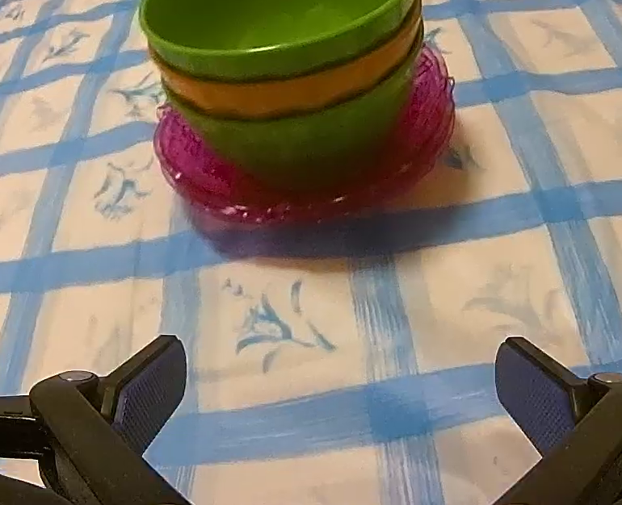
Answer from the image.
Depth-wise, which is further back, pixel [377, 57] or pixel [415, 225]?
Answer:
pixel [415, 225]
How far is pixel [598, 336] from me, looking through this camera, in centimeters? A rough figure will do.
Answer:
28
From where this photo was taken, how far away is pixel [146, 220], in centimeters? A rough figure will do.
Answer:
39
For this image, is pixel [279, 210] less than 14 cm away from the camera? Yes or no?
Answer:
no
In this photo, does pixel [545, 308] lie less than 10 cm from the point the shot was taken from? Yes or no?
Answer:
no
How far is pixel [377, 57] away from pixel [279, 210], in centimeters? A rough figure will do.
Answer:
10
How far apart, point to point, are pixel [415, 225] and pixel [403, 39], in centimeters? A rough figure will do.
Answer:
11
